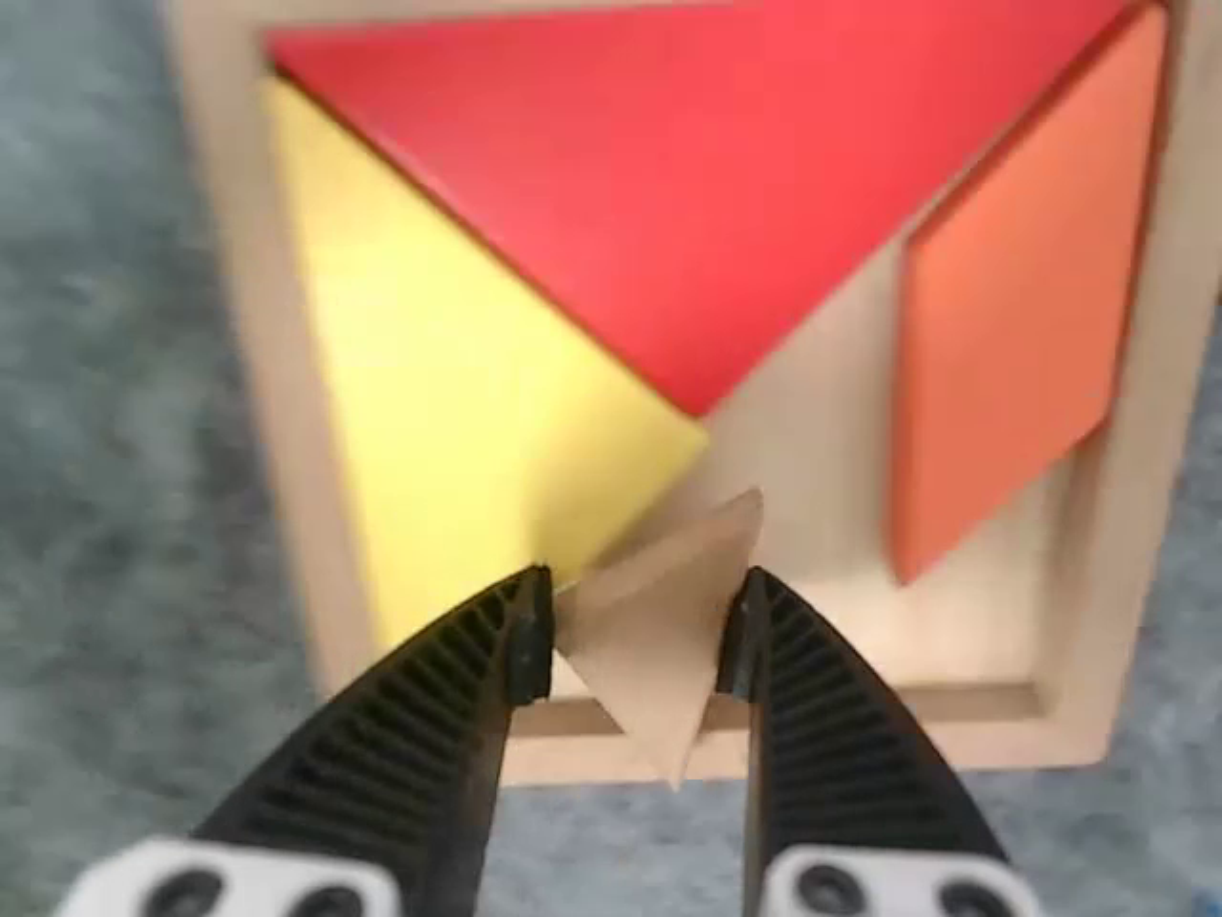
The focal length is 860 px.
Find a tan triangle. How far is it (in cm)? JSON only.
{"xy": [608, 635], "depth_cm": 11.6}
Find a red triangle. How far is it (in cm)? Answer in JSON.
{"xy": [684, 170], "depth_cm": 10.5}
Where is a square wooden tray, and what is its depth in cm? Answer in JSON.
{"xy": [1007, 650], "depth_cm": 14.0}
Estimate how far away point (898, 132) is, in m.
0.102
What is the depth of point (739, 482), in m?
0.128
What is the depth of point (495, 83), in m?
0.101
